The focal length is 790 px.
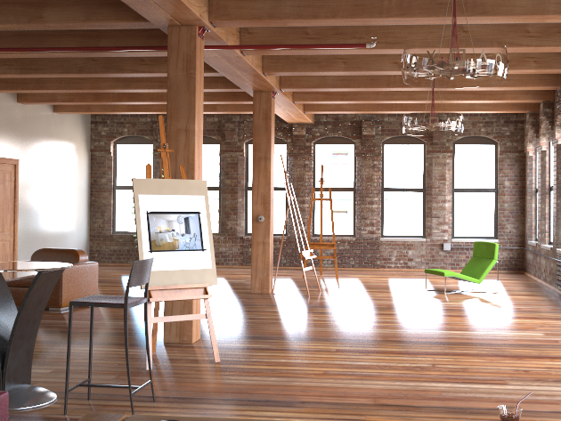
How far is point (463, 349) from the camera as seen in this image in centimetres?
742

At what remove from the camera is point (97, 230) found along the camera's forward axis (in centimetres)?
1753

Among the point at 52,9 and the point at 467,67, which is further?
the point at 52,9

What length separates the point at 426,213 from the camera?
16483mm

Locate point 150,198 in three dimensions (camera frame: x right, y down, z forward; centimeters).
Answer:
(-111, -11, 681)

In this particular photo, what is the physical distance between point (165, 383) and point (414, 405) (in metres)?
1.89

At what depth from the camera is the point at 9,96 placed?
13934mm

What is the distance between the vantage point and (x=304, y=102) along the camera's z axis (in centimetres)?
1358

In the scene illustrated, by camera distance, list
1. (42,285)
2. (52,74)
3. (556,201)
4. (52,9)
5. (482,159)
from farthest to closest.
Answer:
(482,159), (556,201), (52,74), (52,9), (42,285)

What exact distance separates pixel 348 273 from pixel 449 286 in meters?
2.80

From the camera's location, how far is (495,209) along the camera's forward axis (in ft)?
53.6

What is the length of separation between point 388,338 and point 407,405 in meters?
2.69

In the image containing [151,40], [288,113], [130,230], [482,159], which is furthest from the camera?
[130,230]

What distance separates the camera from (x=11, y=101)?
14.0m

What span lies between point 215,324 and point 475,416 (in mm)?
4377

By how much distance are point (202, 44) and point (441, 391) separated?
163 inches

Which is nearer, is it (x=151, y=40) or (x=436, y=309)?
(x=151, y=40)

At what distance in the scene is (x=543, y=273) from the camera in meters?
13.9

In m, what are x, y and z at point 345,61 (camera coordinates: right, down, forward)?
(0.85, -1.97, 10.36)

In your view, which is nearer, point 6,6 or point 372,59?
point 6,6

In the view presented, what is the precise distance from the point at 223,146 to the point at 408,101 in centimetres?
512

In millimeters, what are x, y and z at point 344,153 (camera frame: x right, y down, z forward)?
(1369, -1224, 16853)

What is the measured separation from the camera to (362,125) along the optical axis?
16377 mm
